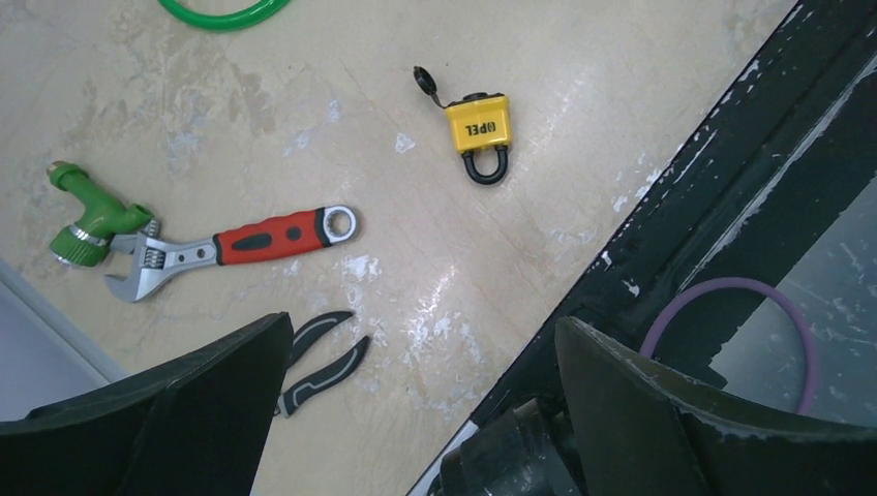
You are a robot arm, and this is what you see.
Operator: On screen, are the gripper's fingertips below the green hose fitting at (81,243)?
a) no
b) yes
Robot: b
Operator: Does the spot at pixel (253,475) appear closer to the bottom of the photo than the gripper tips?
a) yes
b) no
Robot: a
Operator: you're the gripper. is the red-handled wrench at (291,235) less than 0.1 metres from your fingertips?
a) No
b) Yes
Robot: a
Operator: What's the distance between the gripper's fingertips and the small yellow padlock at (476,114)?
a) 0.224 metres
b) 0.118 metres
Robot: a
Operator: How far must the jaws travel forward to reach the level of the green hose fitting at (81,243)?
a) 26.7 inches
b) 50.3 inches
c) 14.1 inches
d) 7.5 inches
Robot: d
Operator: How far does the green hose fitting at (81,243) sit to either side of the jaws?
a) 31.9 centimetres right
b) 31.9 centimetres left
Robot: b
